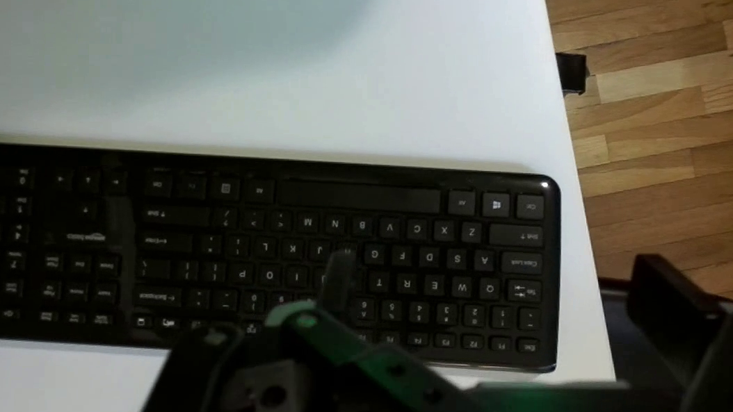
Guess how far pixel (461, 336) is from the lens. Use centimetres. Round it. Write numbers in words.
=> Thirty-four centimetres
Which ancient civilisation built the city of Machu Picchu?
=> The Inca
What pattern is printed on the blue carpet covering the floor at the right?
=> It's not blue carpet; the floor is brown wood.
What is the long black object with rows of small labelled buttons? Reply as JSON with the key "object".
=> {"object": "keyboard"}
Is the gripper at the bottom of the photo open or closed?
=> Open
